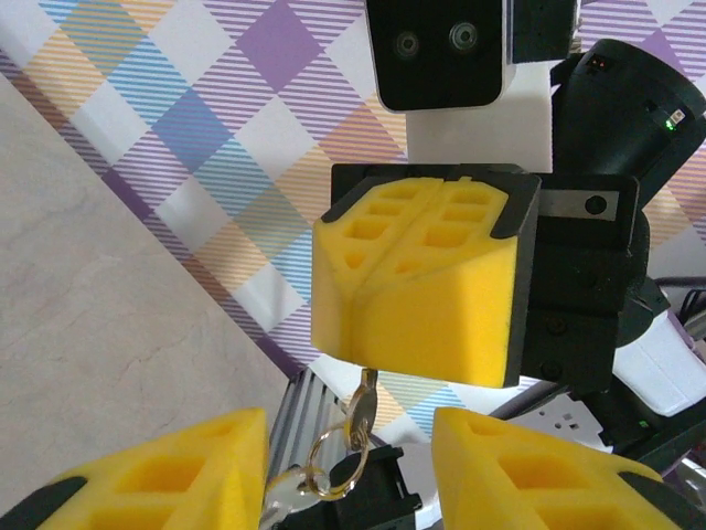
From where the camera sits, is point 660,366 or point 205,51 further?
point 205,51

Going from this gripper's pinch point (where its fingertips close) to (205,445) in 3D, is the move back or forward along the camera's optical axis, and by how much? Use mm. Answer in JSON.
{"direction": "back", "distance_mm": 19}

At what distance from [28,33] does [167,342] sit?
0.50 meters

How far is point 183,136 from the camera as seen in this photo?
2.108 ft

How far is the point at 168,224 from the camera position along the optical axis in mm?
682

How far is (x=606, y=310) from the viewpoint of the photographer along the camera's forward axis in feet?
0.44

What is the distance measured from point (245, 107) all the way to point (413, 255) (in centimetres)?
60.3

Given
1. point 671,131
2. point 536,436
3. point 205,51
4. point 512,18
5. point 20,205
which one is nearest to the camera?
point 536,436

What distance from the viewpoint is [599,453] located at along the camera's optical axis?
0.07 metres

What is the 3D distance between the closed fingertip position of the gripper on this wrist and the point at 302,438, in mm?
543

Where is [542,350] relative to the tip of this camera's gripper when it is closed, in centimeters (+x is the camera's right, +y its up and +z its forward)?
(6.3, 0.8, 4.8)

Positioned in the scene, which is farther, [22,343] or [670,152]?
[22,343]

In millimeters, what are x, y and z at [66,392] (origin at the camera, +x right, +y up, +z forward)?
(-233, -105, 357)

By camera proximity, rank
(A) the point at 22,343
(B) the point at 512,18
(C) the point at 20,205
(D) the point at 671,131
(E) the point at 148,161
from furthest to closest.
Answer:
(E) the point at 148,161 > (C) the point at 20,205 > (A) the point at 22,343 > (D) the point at 671,131 > (B) the point at 512,18

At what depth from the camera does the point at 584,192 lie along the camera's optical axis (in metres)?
0.14

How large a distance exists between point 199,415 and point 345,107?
44.5 cm

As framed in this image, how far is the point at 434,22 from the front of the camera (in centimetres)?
12.9

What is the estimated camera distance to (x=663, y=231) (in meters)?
0.65

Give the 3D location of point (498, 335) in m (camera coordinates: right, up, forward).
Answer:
(0.032, -0.015, 0.092)

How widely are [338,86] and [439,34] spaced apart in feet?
1.69

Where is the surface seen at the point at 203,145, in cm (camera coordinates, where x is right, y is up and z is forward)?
(-21.4, 18.1, 64.4)

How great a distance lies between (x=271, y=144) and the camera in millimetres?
638

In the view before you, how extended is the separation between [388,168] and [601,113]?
0.353 ft

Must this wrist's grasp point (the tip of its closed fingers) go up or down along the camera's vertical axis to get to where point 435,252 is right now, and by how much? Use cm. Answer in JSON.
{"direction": "up", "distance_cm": 3.8}

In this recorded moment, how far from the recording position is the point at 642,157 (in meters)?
0.19

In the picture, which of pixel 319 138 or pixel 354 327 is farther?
pixel 319 138

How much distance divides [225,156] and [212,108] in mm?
69
